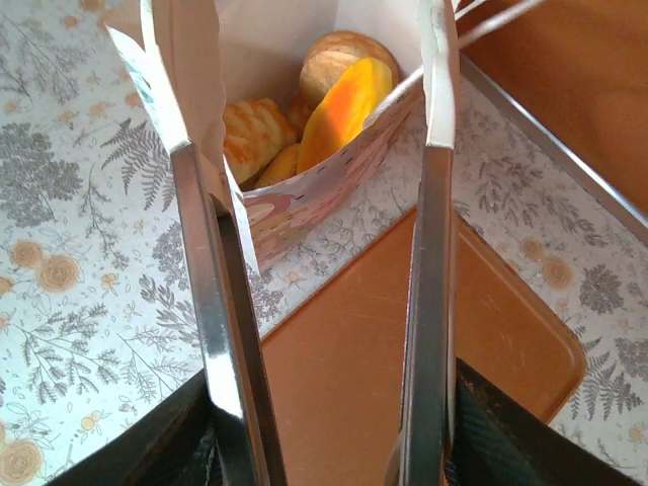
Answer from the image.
Question: Quick one: gripper-relative move to the bread seen at 257,131, all three components? (in millimetres) Use a full sentence.
Answer: Getting the fingertips onto the bread seen at 257,131 requires moving 59 mm to the left, 11 mm up and 259 mm forward.

